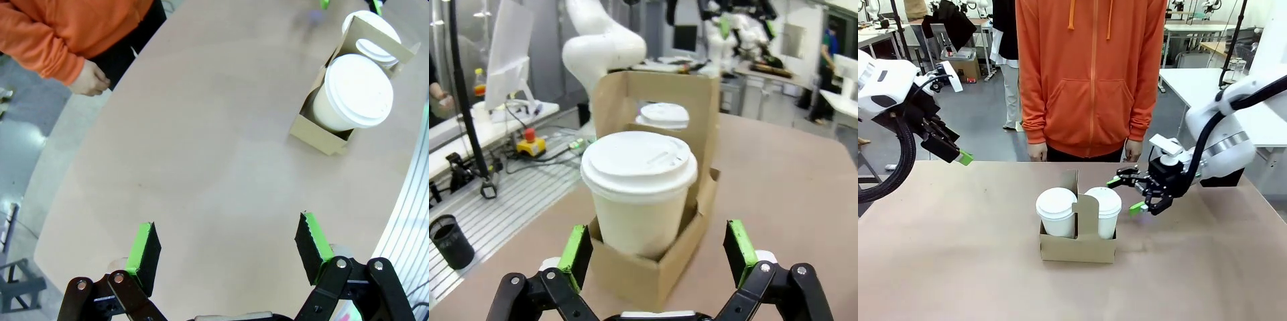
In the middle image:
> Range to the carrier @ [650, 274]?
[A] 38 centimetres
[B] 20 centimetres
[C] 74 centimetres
[B]
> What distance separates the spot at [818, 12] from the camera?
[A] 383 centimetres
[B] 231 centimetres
[A]
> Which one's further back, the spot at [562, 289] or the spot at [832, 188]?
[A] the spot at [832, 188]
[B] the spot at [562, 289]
[A]
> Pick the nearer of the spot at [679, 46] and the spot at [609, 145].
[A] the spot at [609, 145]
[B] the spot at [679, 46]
[A]
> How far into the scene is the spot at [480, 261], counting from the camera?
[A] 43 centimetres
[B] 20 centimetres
[A]
